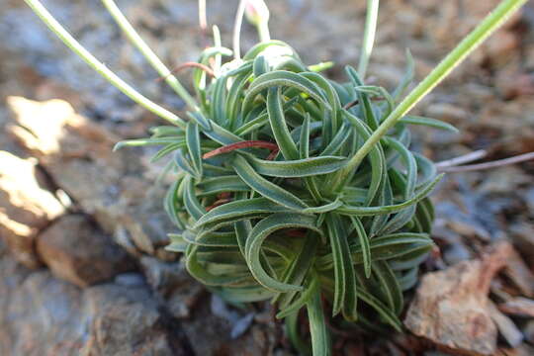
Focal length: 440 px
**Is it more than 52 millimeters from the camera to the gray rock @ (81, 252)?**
Yes

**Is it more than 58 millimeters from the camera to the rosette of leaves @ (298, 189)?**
Yes

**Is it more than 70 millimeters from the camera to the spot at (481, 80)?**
Yes

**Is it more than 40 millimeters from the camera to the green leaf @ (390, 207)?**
Yes

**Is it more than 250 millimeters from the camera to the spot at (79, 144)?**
No

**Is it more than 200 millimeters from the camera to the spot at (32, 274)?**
No

